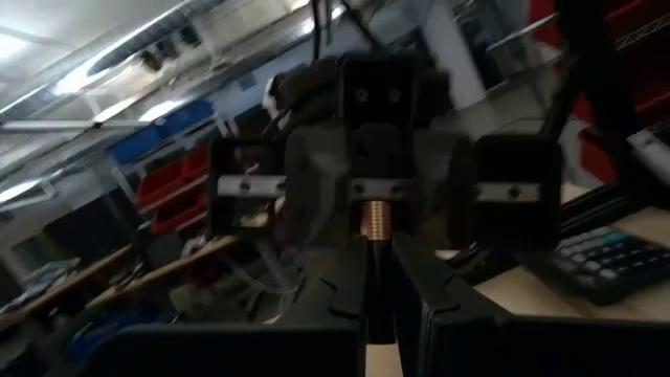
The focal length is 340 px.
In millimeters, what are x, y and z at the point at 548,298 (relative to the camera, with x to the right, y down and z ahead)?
(256, 130, 407)

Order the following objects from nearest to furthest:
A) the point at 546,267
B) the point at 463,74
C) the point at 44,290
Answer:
the point at 546,267 → the point at 44,290 → the point at 463,74

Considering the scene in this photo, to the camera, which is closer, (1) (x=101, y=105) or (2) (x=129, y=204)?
(2) (x=129, y=204)

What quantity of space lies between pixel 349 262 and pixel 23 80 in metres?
4.72

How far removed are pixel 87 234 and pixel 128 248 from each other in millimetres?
863

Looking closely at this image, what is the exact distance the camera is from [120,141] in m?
3.30

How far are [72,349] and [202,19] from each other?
353.7 centimetres

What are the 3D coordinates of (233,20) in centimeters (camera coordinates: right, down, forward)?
(-127.4, -211.3, 416.1)

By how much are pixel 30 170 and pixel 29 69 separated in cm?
129.4

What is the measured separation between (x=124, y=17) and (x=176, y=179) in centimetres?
176.0

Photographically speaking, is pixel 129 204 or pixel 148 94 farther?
pixel 148 94

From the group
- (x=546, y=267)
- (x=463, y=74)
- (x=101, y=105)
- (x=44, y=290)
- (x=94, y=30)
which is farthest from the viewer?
(x=463, y=74)

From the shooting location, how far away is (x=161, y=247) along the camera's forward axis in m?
2.60

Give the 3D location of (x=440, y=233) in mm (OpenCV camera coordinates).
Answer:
(46, 19, 152)

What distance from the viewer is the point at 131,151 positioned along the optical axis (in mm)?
3316

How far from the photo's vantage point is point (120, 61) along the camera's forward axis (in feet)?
11.91

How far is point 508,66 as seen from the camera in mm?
4786

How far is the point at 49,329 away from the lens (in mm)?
2658

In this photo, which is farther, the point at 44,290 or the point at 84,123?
the point at 84,123

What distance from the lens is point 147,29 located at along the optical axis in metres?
3.49

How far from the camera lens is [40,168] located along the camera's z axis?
4.02 m

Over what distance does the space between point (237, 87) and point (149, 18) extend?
1.21 meters

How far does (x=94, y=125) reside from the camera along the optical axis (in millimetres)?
3907
